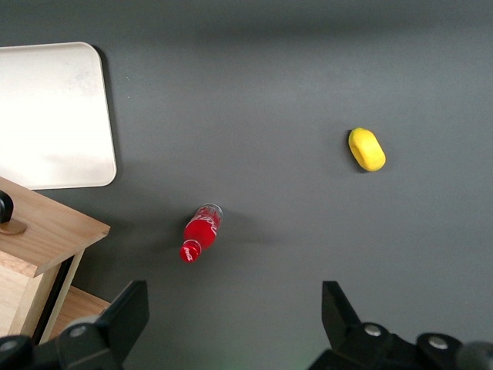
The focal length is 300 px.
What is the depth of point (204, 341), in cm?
66.2
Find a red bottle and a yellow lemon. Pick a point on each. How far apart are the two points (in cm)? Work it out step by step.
Red bottle: at (201, 230), depth ≈ 47.2 cm
Yellow lemon: at (365, 148), depth ≈ 53.3 cm
Gap across the image ≈ 31.7 cm
Depth gap = 53.3 − 47.2 = 6.1 cm
Total distance = √(gap across the image² + depth gap²) = √(31.7² + 6.1²) = 32.3 cm
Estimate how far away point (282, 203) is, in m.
0.601
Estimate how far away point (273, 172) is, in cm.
59.0
